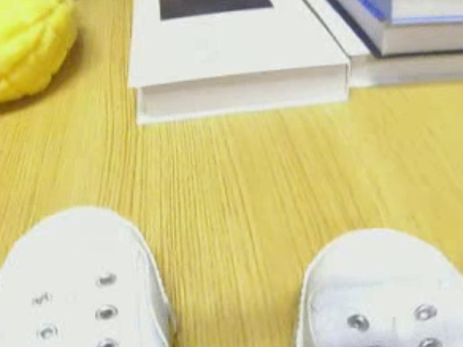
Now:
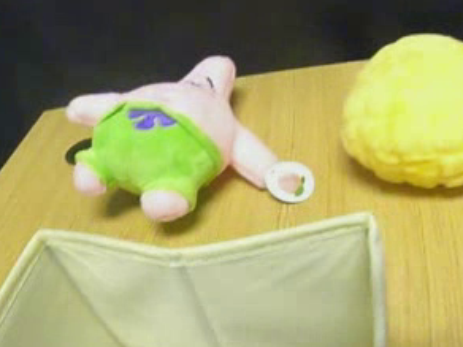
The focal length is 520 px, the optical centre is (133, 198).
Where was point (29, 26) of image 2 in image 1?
out of view
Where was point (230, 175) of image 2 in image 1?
out of view
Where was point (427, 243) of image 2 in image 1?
out of view
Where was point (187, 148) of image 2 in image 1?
out of view
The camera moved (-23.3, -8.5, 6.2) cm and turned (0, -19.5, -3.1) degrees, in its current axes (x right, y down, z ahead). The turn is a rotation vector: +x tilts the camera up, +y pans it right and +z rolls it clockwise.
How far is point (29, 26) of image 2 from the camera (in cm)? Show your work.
Match in image 1: out of view, so can't triangulate
Depth by eye: about 83.7 cm
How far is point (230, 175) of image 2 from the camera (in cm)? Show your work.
Match in image 1: out of view, so can't triangulate
Depth by eye: about 52.9 cm
